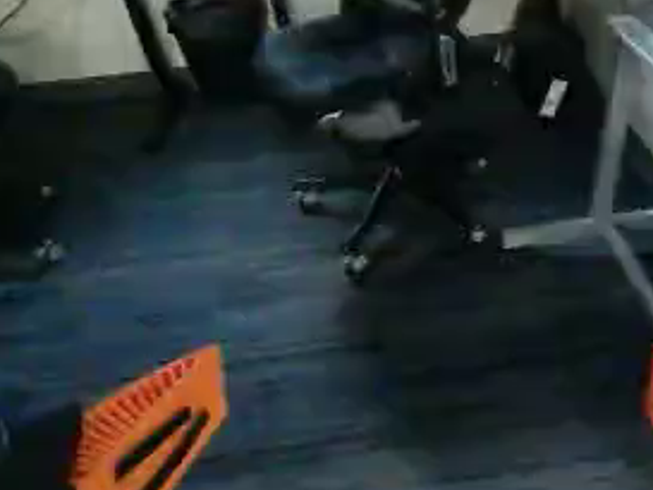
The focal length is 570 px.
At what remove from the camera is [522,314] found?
138.2 cm

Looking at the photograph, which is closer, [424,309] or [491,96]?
[424,309]

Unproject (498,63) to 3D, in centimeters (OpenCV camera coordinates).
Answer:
(77.1, -81.7, 244.8)

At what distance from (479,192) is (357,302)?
0.588 metres

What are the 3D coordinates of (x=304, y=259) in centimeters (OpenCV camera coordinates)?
(-5.5, 4.1, 169.2)

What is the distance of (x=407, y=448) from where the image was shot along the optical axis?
1.183 metres

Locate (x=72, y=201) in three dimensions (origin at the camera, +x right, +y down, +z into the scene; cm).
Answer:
(-84.8, -15.0, 212.0)

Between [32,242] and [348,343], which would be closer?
[348,343]

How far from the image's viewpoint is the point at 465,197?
1774 mm

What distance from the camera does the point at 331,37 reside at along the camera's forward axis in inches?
59.92

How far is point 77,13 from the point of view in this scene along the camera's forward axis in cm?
257.4

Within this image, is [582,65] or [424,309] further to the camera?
[582,65]

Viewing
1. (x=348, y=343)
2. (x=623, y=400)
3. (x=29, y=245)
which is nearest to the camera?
(x=623, y=400)

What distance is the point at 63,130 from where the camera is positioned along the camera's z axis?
8.466ft

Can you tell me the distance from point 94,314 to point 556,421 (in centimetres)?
122.4

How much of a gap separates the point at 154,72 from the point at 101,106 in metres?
0.342

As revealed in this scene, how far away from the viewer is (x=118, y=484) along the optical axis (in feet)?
0.477

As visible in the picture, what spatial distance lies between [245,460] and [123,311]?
24.27 inches

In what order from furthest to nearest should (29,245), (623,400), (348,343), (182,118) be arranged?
(182,118)
(29,245)
(348,343)
(623,400)

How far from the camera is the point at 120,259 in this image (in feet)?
6.026

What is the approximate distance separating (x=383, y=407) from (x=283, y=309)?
1.362 ft

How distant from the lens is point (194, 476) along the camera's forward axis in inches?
48.73

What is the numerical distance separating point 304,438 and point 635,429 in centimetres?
69.5
